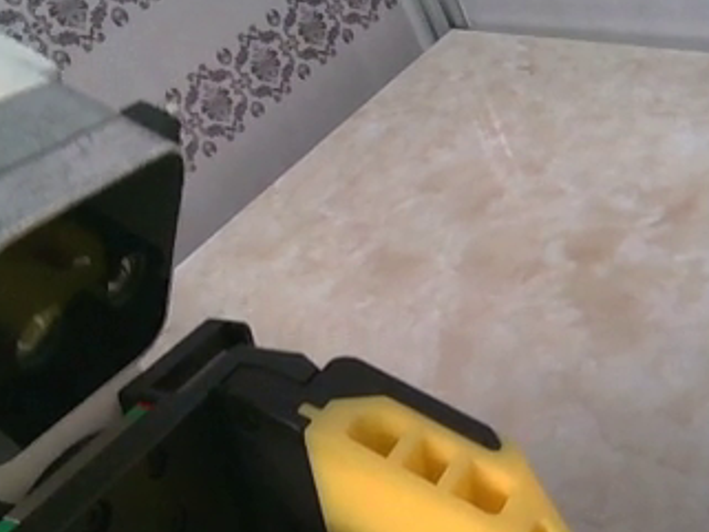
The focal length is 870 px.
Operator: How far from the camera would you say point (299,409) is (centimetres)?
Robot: 16.8 cm
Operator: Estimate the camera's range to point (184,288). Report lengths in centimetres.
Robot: 73.9 cm
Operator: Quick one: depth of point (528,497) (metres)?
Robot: 0.158 m
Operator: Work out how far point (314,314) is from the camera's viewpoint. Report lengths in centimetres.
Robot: 62.2 cm
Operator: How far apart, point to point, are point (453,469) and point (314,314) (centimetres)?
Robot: 46.3 cm
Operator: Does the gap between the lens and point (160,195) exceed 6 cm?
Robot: Yep
